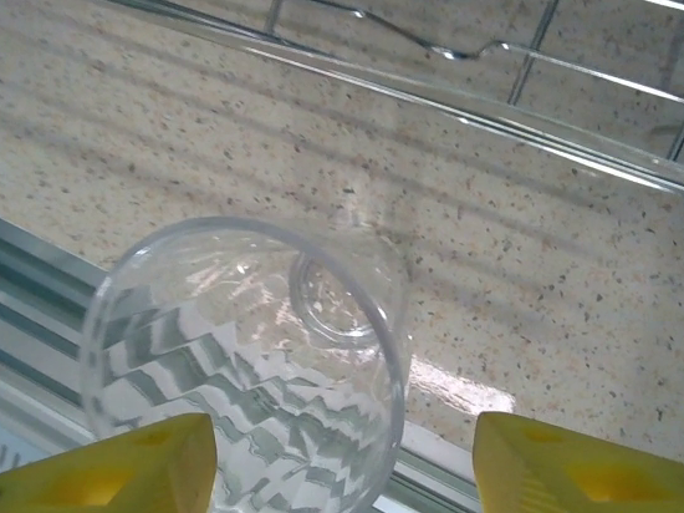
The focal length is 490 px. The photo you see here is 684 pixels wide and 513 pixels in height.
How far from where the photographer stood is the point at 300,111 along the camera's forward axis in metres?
0.24

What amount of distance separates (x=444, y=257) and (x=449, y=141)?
0.179 ft

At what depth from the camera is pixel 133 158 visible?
10.53 inches

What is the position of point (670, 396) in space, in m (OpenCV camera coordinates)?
(0.149, 0.063, 0.220)

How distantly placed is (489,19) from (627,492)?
204 millimetres

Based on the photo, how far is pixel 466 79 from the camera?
222mm

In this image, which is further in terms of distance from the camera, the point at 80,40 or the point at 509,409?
the point at 80,40

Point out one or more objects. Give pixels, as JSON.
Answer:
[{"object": "clear cup", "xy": [225, 370]}]

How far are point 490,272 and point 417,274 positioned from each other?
35 millimetres

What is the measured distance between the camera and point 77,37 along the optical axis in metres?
0.27

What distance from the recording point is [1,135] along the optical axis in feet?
0.94

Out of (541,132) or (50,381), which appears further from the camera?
(50,381)

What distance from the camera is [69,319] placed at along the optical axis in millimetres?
291

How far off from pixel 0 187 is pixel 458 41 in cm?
27.6

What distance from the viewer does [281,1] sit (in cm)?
23.7

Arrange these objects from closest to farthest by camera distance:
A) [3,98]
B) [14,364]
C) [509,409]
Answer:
[509,409] < [3,98] < [14,364]

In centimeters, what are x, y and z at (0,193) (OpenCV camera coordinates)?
(-20.9, -3.8, 29.2)

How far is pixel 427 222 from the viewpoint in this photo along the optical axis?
0.23 m
